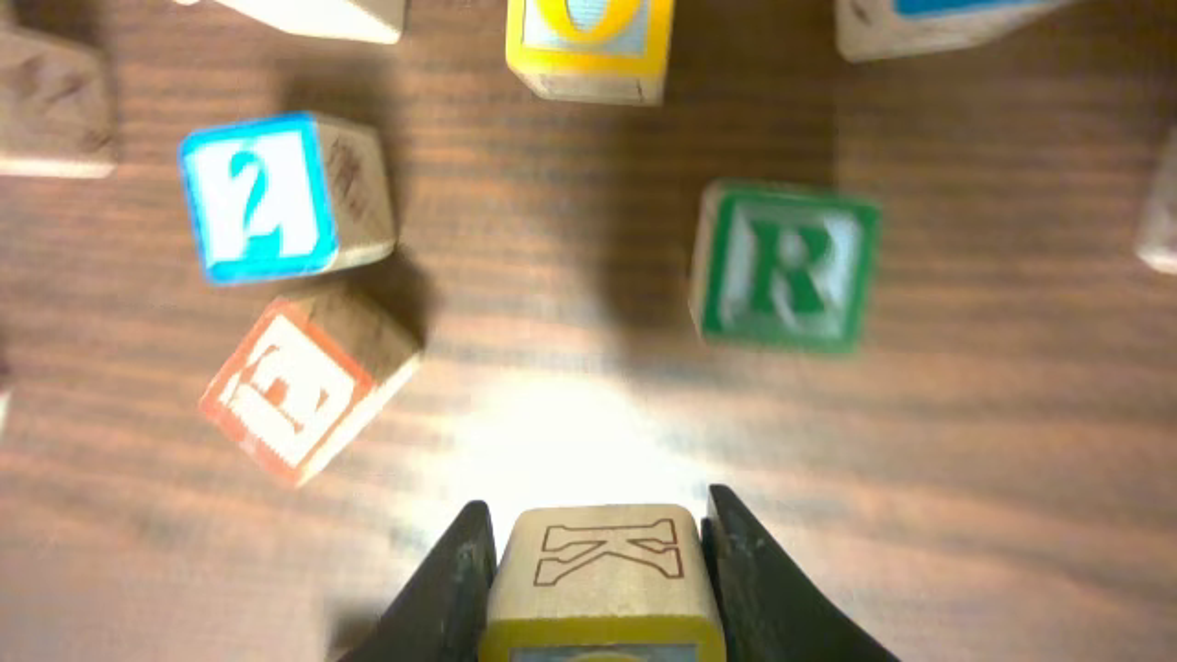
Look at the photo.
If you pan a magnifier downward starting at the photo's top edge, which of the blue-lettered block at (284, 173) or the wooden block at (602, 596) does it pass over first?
the blue-lettered block
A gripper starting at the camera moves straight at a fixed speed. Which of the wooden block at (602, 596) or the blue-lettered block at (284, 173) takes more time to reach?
the blue-lettered block
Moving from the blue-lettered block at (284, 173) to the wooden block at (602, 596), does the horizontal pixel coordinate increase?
yes
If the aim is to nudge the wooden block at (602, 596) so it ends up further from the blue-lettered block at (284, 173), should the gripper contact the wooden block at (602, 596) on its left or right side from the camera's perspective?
left
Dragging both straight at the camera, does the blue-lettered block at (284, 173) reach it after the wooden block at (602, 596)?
yes
